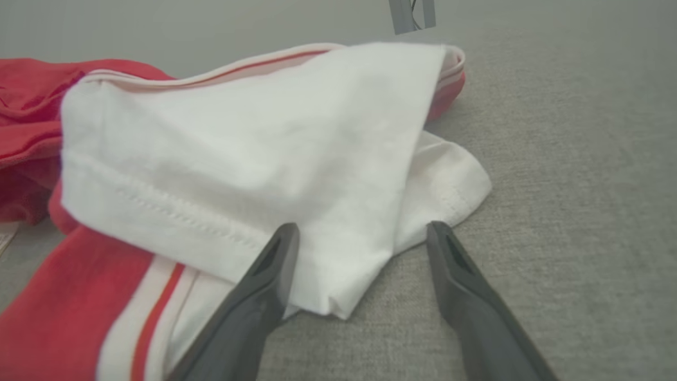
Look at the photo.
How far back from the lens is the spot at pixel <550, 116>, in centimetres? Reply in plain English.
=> From the viewpoint of this photo, the spot at pixel <550, 116> is 12.8 centimetres away.
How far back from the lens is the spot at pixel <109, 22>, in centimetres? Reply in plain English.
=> From the viewpoint of this photo, the spot at pixel <109, 22> is 55.3 centimetres away.
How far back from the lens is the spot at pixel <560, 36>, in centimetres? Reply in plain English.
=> From the viewpoint of this photo, the spot at pixel <560, 36> is 18.0 centimetres away.
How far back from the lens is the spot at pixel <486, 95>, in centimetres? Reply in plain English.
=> From the viewpoint of this photo, the spot at pixel <486, 95> is 15.3 centimetres away.
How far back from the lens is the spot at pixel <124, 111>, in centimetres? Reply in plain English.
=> From the viewpoint of this photo, the spot at pixel <124, 111> is 10.5 centimetres away.
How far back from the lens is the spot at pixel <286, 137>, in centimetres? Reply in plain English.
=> From the viewpoint of this photo, the spot at pixel <286, 137> is 9.4 centimetres away.
